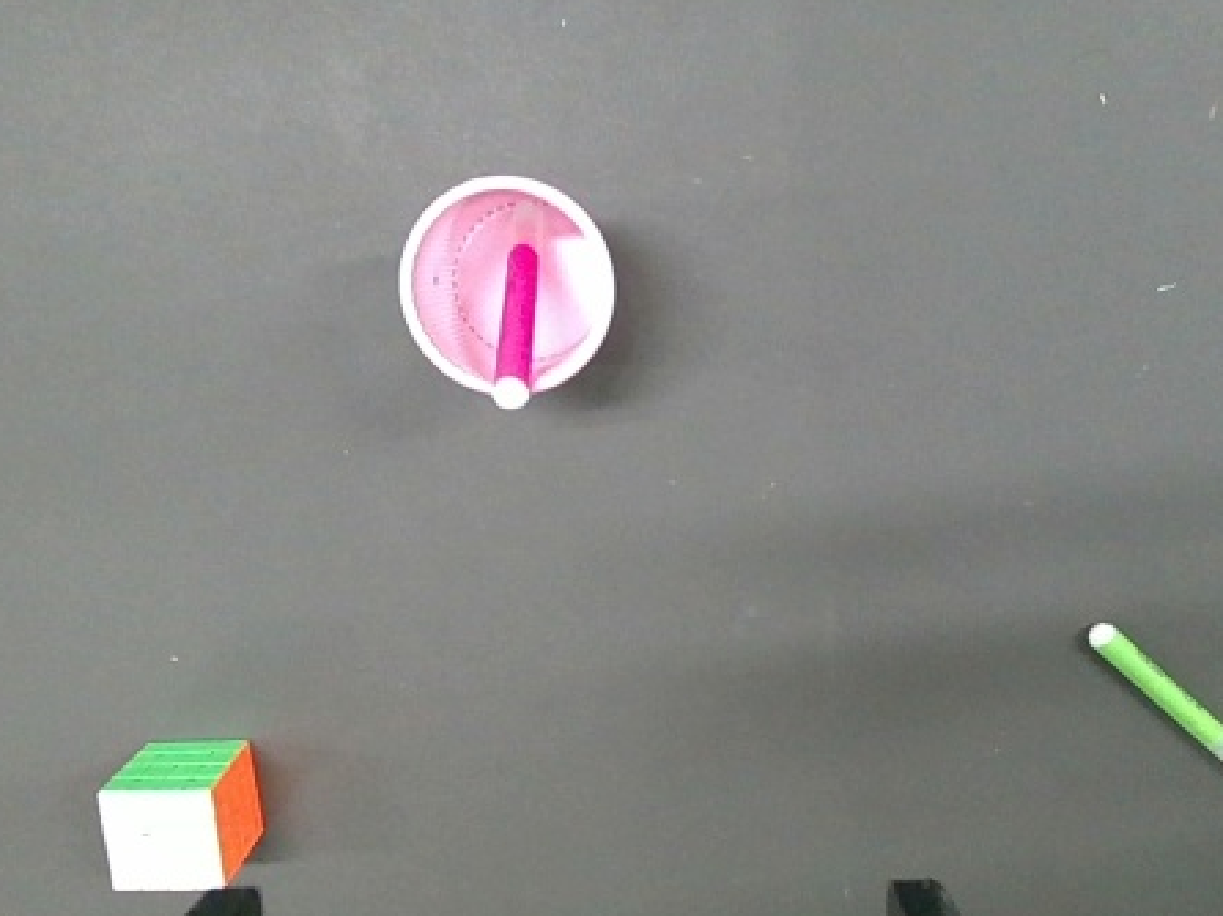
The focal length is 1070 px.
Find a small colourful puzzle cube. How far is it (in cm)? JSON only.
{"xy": [179, 813], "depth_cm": 55.5}
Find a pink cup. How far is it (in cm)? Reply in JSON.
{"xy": [579, 292], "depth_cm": 53.3}
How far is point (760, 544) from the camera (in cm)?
57.4
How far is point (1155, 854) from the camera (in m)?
0.62
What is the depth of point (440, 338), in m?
0.47
